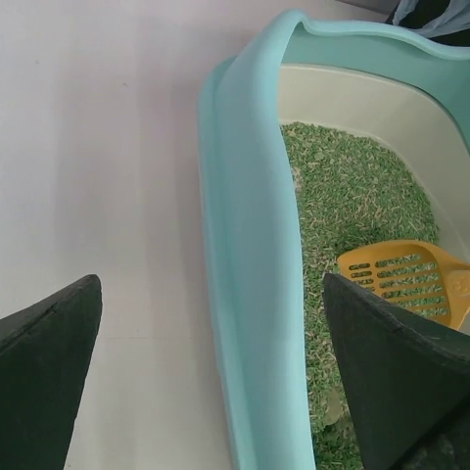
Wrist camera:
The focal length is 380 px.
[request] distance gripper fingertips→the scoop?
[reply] roughly 28.5 centimetres
